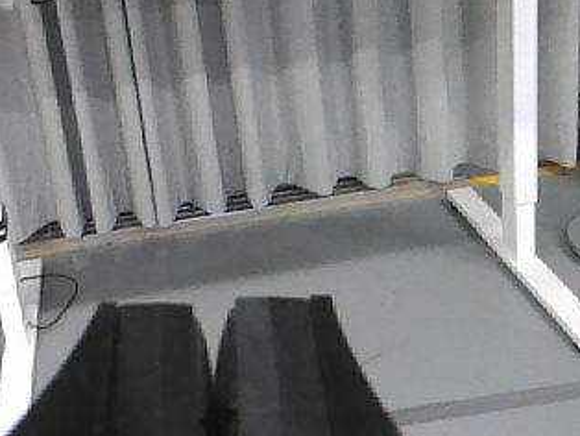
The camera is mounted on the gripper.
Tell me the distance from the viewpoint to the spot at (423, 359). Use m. I'd say 1.710 meters.
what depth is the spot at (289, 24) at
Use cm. The camera is 208.8 centimeters from the spot at (289, 24).
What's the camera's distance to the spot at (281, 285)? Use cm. About 192.5 centimeters.
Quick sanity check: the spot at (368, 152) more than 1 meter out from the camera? Yes
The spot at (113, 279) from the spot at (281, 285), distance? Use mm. About 401 millimeters, straight-line.
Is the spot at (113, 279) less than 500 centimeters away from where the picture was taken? Yes
